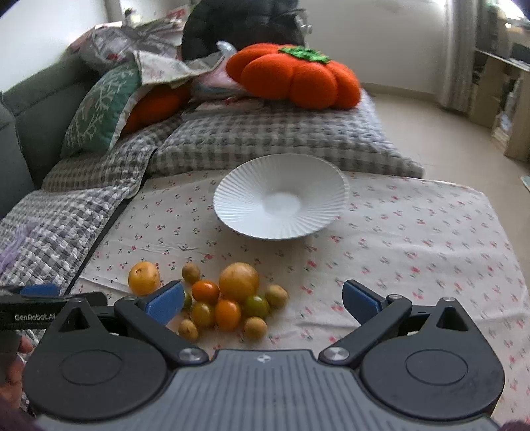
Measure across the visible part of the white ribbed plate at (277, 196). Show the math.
True size ≈ 21.1 cm
Edge pixels: (214, 196), (347, 196)
Apparent size = 347 - 214 = 133 px
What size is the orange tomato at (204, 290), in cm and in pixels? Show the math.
True size ≈ 3.7 cm
Edge pixels: (191, 287), (219, 294)
Apparent size = √((219 - 191)² + (294 - 287)²) = 29 px
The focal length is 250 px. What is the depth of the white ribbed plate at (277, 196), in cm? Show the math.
Distance = focal length · true size / apparent size = 250 · 21.1 / 133 = 39.7 cm
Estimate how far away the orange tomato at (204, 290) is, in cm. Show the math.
Distance = focal length · true size / apparent size = 250 · 3.7 / 29 = 31.9 cm
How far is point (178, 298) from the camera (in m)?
0.116
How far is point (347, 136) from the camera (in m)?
0.458
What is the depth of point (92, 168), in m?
0.552
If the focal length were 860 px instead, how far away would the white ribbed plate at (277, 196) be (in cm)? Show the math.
Distance = focal length · true size / apparent size = 860 · 21.1 / 133 = 136.4 cm
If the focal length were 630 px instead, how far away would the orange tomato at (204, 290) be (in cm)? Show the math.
Distance = focal length · true size / apparent size = 630 · 3.7 / 29 = 80.4 cm
